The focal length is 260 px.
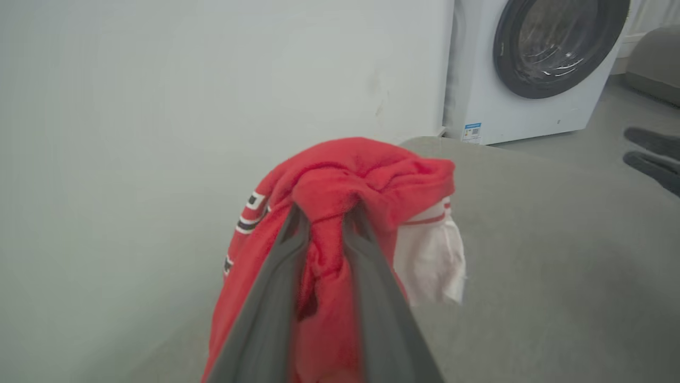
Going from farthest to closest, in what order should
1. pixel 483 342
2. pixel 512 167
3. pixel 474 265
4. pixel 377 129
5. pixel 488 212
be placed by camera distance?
pixel 377 129, pixel 512 167, pixel 488 212, pixel 474 265, pixel 483 342

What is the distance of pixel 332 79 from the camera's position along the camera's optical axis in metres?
0.558

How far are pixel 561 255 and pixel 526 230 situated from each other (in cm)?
5.4

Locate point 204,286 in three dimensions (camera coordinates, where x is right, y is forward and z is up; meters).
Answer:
(-0.258, 0.494, -0.198)

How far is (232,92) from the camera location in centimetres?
42.2

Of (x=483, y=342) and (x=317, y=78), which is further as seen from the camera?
(x=317, y=78)

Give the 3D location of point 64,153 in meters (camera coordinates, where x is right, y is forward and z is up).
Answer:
(-0.336, 0.303, 0.037)

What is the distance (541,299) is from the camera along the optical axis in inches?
11.69

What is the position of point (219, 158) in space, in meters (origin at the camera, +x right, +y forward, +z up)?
(-0.203, 0.439, 0.044)

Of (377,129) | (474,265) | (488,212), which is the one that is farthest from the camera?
(377,129)

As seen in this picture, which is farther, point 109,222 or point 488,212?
point 488,212

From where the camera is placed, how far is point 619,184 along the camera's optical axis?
44.4cm

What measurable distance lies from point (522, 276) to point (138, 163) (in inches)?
21.30

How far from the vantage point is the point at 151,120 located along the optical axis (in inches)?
14.05

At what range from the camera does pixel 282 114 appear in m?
0.499

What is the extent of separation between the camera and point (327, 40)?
1.703 ft

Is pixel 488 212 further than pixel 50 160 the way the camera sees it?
Yes

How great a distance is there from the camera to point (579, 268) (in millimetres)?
325

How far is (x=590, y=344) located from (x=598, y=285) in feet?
0.288

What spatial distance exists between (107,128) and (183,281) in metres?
0.283

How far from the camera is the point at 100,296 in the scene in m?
0.375

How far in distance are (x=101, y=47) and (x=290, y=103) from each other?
0.283m

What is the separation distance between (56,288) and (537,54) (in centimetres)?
128.3
